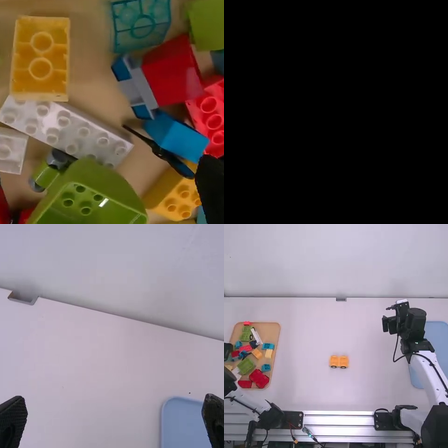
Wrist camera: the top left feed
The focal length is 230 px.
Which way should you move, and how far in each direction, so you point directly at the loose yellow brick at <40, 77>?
You'd go 0.033 m left and 0.021 m up.
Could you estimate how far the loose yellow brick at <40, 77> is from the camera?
Approximately 0.129 m.
